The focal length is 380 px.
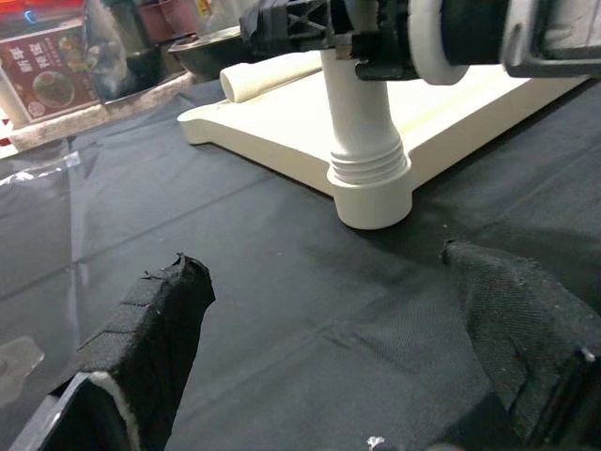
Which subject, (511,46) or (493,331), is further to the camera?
(511,46)

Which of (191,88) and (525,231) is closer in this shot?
(525,231)

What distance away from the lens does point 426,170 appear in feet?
0.88

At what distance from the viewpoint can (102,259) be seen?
0.972ft

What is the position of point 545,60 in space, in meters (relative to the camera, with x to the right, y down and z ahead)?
(0.073, -0.051, 0.121)

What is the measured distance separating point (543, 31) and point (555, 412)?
111 mm

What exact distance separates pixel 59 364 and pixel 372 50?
0.736ft

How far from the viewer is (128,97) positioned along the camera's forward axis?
102.0cm

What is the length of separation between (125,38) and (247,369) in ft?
3.56

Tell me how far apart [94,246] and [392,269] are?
244 mm

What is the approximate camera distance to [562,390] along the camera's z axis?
0.204ft

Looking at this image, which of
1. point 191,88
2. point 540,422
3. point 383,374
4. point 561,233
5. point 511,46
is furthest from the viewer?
point 191,88

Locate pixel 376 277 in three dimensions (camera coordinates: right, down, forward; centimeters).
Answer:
(3.7, 2.8, 21.2)

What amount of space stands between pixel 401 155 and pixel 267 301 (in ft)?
0.38

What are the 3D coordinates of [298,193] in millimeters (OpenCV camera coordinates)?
(-8, -26, 317)

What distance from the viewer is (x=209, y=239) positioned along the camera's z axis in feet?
0.94

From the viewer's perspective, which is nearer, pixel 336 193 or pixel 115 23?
pixel 336 193

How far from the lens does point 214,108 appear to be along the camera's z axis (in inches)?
19.45

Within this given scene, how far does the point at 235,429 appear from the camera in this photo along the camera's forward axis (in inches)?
6.11

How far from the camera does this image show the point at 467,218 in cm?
23.8

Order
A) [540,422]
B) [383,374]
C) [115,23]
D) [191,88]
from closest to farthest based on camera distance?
[540,422] → [383,374] → [191,88] → [115,23]

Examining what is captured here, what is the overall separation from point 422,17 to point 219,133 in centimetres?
33.2

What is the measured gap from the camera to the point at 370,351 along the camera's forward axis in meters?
0.17
